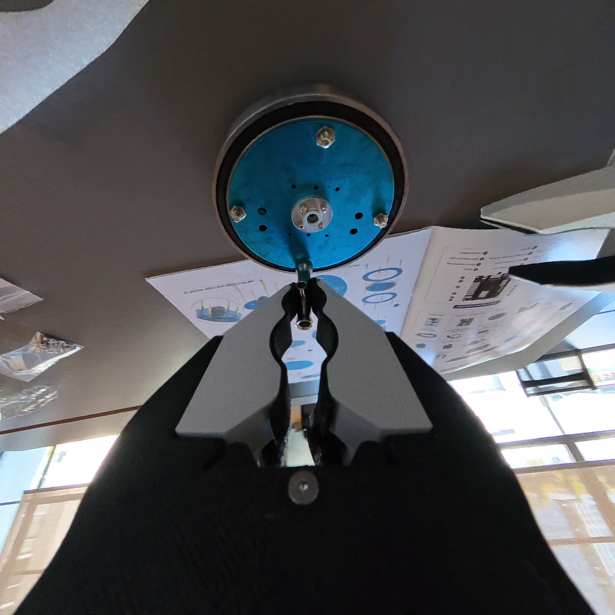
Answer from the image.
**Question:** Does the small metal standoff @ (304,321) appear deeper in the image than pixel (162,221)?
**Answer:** No.

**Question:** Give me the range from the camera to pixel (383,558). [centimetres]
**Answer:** 4.2

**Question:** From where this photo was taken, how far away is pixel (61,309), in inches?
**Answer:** 8.4

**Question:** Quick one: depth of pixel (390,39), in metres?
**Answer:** 0.098

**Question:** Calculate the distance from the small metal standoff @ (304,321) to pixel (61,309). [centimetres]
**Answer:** 21.8

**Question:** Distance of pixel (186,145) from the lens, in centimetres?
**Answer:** 12.1

